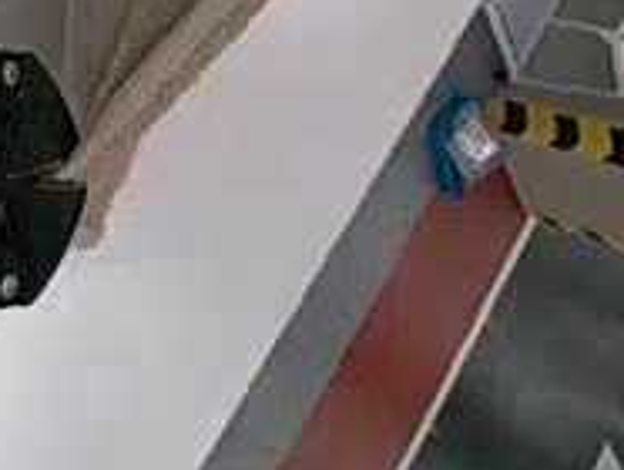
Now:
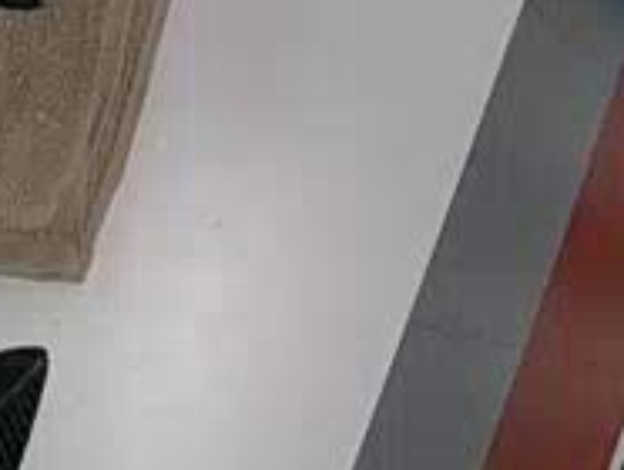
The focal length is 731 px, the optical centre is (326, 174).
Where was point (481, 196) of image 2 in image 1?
hidden
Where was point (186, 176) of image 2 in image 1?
[103, 328]
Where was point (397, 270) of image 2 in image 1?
[221, 405]
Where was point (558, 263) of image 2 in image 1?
[332, 383]
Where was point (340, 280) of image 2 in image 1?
[182, 409]
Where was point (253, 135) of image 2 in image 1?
[152, 305]
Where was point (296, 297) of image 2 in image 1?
[150, 417]
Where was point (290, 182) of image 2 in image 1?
[167, 338]
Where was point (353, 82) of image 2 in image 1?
[224, 275]
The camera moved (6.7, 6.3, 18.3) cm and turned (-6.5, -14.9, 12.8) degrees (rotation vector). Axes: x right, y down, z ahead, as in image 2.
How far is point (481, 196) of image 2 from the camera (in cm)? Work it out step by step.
In image 1: hidden, so can't triangulate
Depth ≈ 183.4 cm
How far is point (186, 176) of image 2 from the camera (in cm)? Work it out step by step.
In image 1: (103, 328)
Lens distortion: small
With the camera's turn undone = (103, 328) rotated by (6.5, 14.9, -12.8) degrees = (329, 261)
Disparity in x = 329 − 186 = 143 px
Pixels from centre = 329 − 326 = 3 px
Depth = (focal length × move right − pixels from centre × move ahead) ÷ disparity = (731 × 6.7 − 3 × 18.3) ÷ 143 = (4897.7 − 54.9) ÷ 143 = 4842.8 ÷ 143 = 33.9 cm
